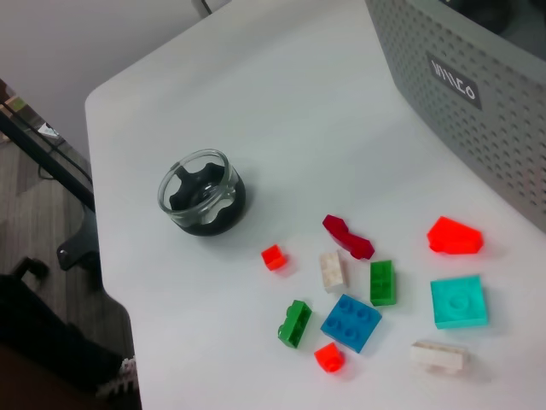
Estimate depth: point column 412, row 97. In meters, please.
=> 0.429 meters
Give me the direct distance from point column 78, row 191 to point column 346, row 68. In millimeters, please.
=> 1133 millimeters
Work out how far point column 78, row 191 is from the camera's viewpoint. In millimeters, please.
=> 1471 millimeters
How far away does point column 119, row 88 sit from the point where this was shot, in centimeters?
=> 73.6 centimeters
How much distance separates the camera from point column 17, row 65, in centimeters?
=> 77.9 centimeters
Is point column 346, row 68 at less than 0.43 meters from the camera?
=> nope
